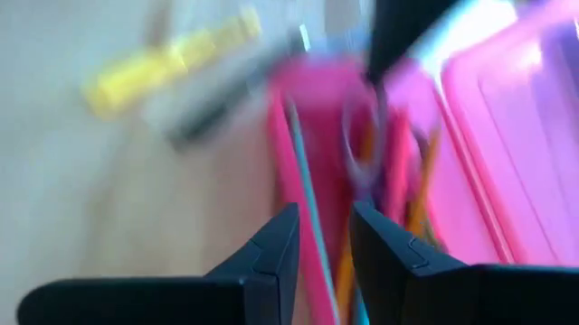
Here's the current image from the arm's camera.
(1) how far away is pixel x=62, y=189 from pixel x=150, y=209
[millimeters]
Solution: I get 45 mm.
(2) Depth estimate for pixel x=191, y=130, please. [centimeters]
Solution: The camera is 19.0 cm from pixel x=191, y=130.
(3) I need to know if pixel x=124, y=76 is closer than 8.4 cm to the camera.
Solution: no
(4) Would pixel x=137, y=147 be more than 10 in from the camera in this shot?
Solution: no
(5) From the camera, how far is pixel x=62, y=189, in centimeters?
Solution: Estimated at 15.4 cm.
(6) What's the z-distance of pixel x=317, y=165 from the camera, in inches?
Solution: Around 7.9 in.
